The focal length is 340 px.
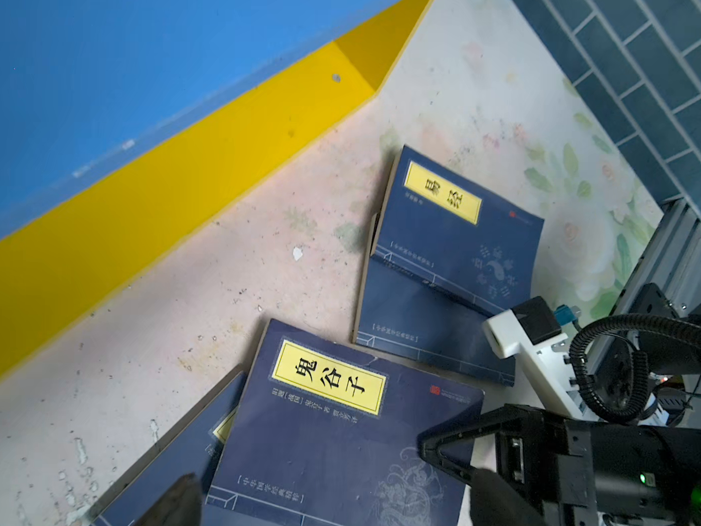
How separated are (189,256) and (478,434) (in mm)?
264

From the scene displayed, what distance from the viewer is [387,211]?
1.104 ft

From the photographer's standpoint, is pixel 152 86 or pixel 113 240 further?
pixel 113 240

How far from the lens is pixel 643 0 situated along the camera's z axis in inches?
20.68

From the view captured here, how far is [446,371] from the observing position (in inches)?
13.21

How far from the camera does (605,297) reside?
46.1 cm

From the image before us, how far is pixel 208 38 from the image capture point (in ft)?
0.564

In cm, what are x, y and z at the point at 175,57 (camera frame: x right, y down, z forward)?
(-8.3, -8.9, 16.2)

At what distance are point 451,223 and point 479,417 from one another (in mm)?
180

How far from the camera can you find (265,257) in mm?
299

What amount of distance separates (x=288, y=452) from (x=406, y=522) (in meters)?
0.104

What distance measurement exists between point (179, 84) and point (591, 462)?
307 millimetres

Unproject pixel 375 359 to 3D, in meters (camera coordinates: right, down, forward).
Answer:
(0.020, 0.076, 0.277)

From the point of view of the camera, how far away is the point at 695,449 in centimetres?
21.7

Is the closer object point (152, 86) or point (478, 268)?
point (152, 86)

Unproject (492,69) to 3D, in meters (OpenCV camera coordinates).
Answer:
(0.193, -0.247, 0.499)

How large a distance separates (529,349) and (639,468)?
89 mm

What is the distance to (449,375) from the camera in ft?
1.101

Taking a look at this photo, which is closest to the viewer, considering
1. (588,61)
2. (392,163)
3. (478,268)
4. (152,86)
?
(152,86)

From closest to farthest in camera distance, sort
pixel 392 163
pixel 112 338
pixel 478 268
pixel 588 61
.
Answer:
pixel 112 338, pixel 478 268, pixel 392 163, pixel 588 61

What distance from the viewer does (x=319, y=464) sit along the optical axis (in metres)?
0.243

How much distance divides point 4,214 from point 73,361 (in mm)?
150
